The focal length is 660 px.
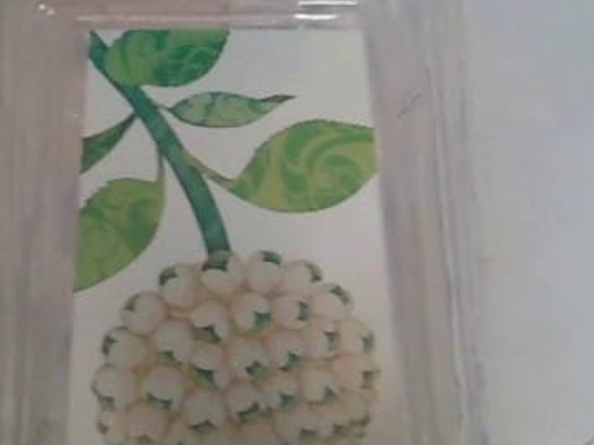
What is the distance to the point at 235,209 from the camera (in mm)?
78

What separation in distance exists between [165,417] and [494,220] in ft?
0.26

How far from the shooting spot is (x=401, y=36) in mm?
127

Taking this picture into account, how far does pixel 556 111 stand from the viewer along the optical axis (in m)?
0.13

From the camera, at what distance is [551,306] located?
125 mm

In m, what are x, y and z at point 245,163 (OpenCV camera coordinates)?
(-0.006, -0.007, 0.079)

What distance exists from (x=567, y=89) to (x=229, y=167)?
81 mm

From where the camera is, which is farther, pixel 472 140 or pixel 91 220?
pixel 472 140

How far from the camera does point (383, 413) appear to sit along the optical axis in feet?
0.24

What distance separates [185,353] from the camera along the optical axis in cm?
7.2

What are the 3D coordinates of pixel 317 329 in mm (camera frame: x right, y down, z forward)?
(2, 12, 74)

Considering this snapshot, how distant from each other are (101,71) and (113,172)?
0.01 m

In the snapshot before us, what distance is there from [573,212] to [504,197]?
13 mm

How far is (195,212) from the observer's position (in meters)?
0.08

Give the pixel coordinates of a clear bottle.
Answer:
(225,361)

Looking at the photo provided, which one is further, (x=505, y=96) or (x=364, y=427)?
(x=505, y=96)

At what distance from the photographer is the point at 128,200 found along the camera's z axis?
76 mm
